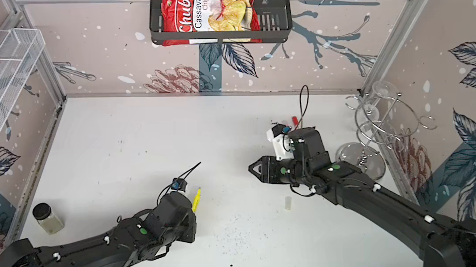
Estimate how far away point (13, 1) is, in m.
0.94
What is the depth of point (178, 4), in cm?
89.0
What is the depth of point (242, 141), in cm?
110.0
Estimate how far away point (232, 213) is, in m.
0.93
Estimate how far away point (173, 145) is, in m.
1.08
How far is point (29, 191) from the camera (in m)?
1.03
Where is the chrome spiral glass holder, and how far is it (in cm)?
(383, 117), 116.2 cm
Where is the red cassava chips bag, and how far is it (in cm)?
(193, 11), 89.9 cm
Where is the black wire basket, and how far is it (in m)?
(276, 16), 0.963 m
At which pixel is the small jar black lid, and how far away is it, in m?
(42, 211), 0.844 m
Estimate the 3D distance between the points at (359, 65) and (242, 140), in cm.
52.9
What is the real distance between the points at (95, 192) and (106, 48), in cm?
49.7
